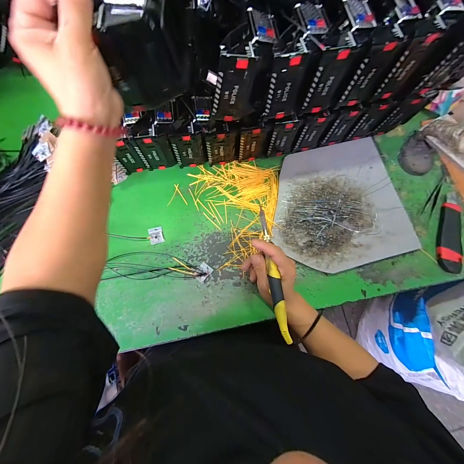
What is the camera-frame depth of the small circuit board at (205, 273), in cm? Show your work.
Edge pixels: (209, 265), (197, 279)
Physical size across the line of sight ≈ 3.5 cm
Apparent size = √((209 − 197)² + (279 − 265)²) = 18 px
Focal length ≈ 220 px
Depth = focal length × physical size ÷ apparent size = 220 × 3.5 ÷ 18 = 42.8 cm
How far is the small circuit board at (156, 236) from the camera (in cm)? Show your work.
Edge pixels: (154, 227), (158, 244)
Physical size across the line of sight ≈ 3.3 cm
Apparent size = √((158 − 154)² + (244 − 227)²) = 17 px
Depth = focal length × physical size ÷ apparent size = 220 × 3.3 ÷ 17 = 42.7 cm
